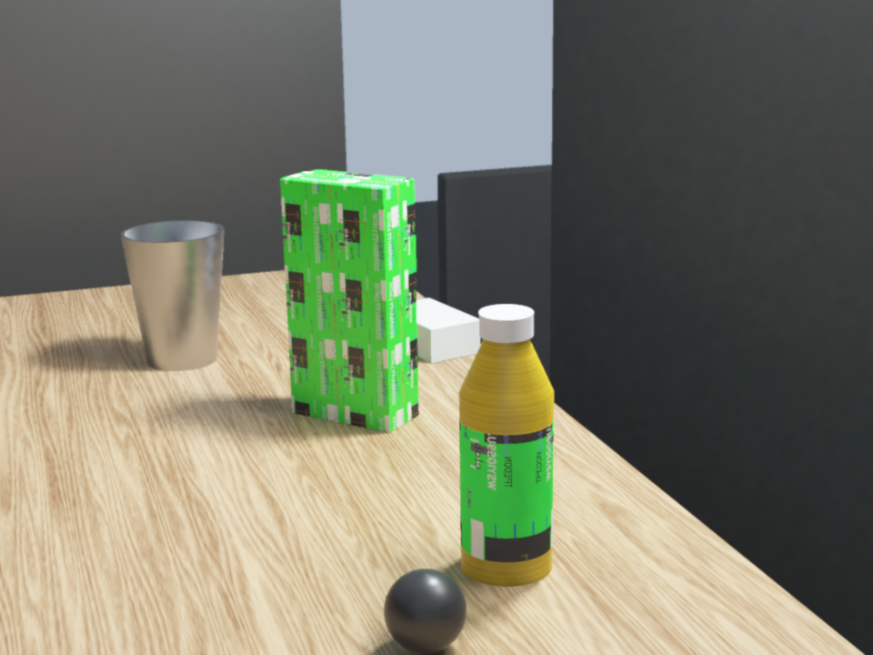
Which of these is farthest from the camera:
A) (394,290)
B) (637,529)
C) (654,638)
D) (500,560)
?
(394,290)

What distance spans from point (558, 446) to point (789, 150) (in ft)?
1.047

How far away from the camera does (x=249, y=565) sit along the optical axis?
0.798 meters

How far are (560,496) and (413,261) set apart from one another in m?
0.216

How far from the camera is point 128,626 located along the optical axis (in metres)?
0.732

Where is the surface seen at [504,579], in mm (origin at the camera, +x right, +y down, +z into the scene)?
(38, 142, 766)

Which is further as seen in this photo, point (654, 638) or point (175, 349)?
point (175, 349)

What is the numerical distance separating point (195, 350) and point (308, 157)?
534mm

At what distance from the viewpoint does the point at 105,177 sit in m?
1.557

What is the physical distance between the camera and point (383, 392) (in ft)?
3.257

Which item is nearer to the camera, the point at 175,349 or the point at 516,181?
the point at 175,349

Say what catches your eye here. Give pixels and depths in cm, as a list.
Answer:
- box (445, 332): 115.3 cm
- bottle (506, 455): 74.5 cm

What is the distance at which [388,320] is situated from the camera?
3.205 ft

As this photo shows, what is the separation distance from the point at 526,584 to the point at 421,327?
16.50 inches

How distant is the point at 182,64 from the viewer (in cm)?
155.0

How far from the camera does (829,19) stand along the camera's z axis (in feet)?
3.329

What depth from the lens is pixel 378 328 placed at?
0.980 metres

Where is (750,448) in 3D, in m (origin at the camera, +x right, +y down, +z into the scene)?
(0.275, 0.106, 1.192)
